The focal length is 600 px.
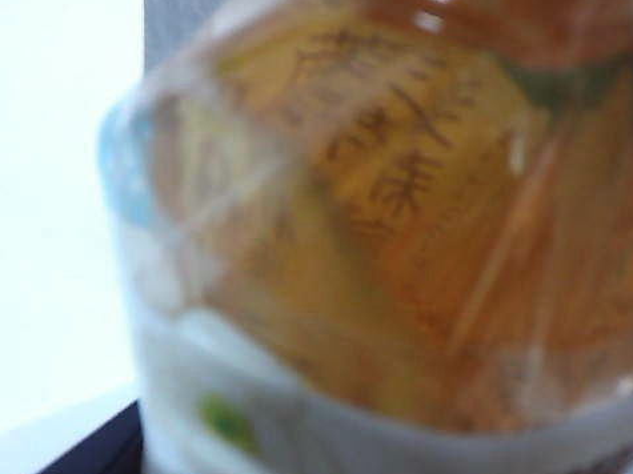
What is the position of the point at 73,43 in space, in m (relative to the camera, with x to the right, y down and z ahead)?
(-0.235, -0.188, 0.590)

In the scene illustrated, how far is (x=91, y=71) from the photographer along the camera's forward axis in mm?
610

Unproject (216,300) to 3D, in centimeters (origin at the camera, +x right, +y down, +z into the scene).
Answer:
(-4.7, 3.0, 28.1)

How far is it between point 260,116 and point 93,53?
35.0 centimetres

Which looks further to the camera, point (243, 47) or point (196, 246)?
point (243, 47)

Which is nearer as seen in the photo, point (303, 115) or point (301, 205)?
point (301, 205)

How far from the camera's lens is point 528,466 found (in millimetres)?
85

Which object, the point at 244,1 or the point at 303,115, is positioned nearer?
the point at 303,115

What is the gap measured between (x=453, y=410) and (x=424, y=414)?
150 millimetres

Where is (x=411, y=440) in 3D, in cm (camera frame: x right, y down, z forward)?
(2.7, 5.9, 17.5)

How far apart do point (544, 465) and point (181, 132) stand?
284 millimetres

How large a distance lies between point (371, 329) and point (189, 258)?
9.2 centimetres

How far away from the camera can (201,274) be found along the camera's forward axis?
0.284 metres

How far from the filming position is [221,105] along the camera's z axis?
1.124 ft

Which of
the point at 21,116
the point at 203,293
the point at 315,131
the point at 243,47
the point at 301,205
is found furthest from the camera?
the point at 21,116

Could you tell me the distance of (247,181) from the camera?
313 millimetres

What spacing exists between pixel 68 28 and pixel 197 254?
1.313ft

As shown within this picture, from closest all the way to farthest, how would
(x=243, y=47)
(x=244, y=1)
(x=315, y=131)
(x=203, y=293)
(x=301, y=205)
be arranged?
(x=203, y=293) < (x=301, y=205) < (x=315, y=131) < (x=243, y=47) < (x=244, y=1)

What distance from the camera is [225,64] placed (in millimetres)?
358

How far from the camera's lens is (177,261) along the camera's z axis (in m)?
0.285

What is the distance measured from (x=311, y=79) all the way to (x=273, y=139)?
1.63 inches

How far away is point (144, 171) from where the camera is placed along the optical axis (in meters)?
0.314

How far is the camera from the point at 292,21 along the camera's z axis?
35.4 centimetres
